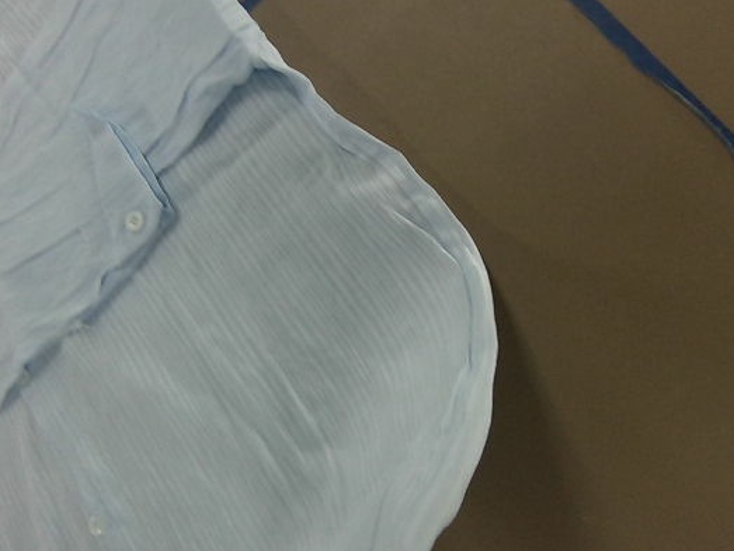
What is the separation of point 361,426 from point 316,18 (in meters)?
0.235

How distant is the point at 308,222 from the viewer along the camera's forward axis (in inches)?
14.54

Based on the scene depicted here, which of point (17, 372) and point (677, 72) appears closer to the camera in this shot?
point (677, 72)

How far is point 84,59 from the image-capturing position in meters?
0.432

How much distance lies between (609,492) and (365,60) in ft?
0.848

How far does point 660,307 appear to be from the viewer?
1.000 ft

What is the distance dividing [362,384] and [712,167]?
0.204 meters

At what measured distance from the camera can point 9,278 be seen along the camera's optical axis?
441 mm

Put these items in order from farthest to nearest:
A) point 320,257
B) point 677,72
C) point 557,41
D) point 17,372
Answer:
point 17,372
point 320,257
point 557,41
point 677,72

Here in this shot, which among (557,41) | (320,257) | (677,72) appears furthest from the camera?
(320,257)

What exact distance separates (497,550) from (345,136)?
0.759 ft

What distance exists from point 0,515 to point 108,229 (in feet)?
0.671

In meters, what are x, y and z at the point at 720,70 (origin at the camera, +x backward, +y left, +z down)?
(-0.300, -0.166, -0.096)

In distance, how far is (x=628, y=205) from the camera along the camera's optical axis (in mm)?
312

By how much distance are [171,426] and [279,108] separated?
20.1 centimetres

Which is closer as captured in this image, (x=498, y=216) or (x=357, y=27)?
(x=498, y=216)

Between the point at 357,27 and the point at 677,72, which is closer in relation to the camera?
the point at 677,72

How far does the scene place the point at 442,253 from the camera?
34.2 cm

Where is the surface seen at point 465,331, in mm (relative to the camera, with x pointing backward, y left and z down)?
(-335, -51, 29)

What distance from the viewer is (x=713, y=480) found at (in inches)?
11.56

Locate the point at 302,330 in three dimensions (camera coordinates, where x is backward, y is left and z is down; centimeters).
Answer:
(-35.8, 3.5, 3.0)

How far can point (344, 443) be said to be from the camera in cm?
35.4

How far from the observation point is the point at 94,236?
0.421 m
